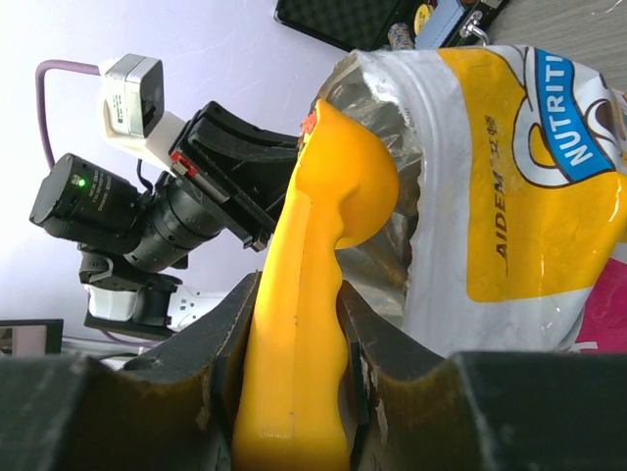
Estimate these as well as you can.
nearer item, point 173,310 vs point 484,183 ... point 484,183
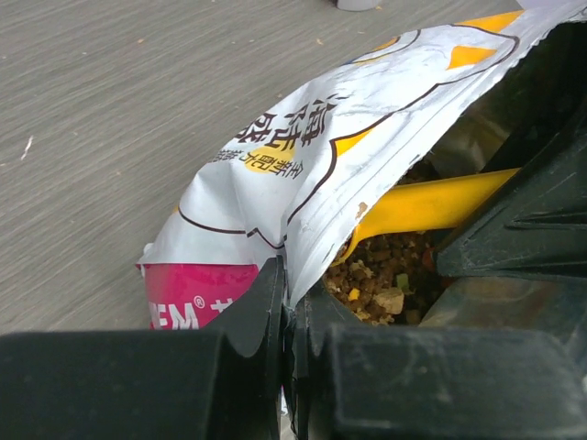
nearer item, point 471,228 vs point 284,269 ... point 284,269
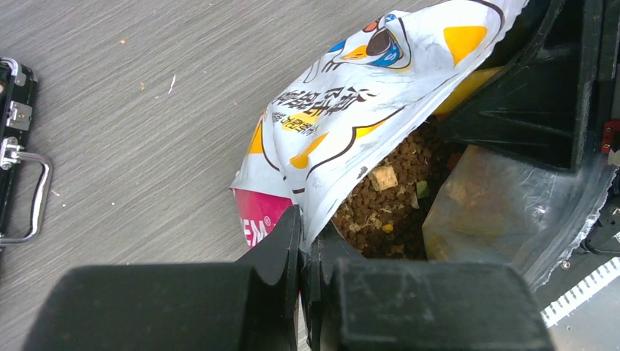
nearer item, point 346,211 vs point 573,164 ... point 573,164
